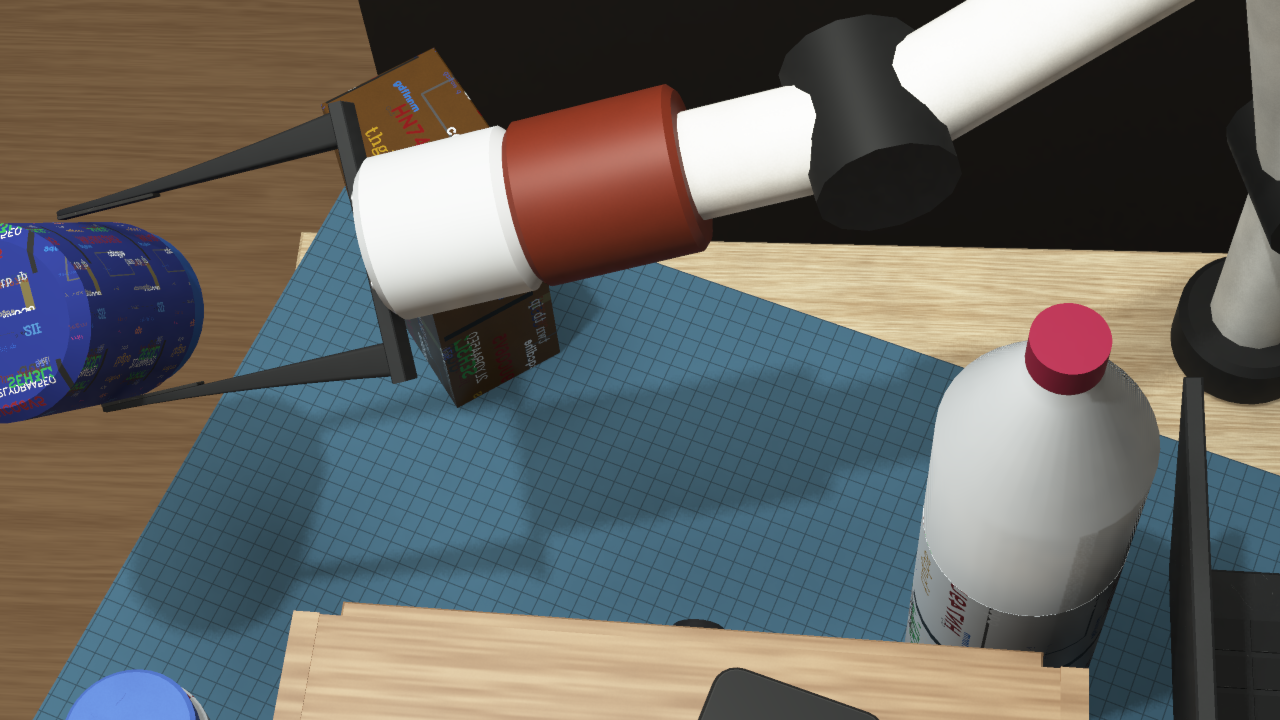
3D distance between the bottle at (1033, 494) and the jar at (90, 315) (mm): 365
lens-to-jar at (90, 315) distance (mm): 839
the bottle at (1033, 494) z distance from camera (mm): 840
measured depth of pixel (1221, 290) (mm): 1096
